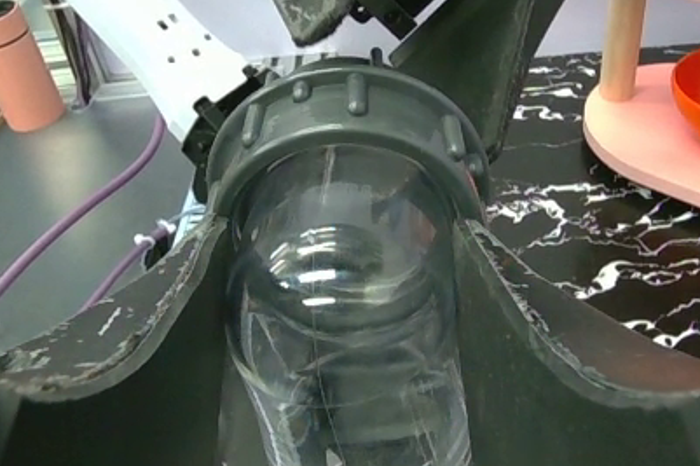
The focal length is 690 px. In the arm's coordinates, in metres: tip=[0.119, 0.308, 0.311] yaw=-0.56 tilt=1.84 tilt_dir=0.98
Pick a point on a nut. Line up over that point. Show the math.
Nut: pixel (341, 133)
Spot straight below the gripper: (347, 229)
Offset right in the image ≈ 0.002 m
Offset up in the image ≈ -0.001 m
Image right, in the arm's axes = (cos(yaw), sin(yaw)) = (cos(-0.56), sin(-0.56)) = (0.847, -0.531)
Image up, in the arm's axes = (-sin(yaw), cos(yaw)) = (0.531, 0.847)
Move = offset right · image right + offset up · image up = 0.002 · (0.847, -0.531) + (-0.001) · (0.531, 0.847) = (0.001, -0.002) m
Target = tip + move = (0.119, 0.308) + (0.001, -0.002) = (0.120, 0.306) m
Length of the move = √(0.001² + (-0.002)²) = 0.002 m
Lined up before moving (within 0.02 m)? 0.002 < 0.02, so yes
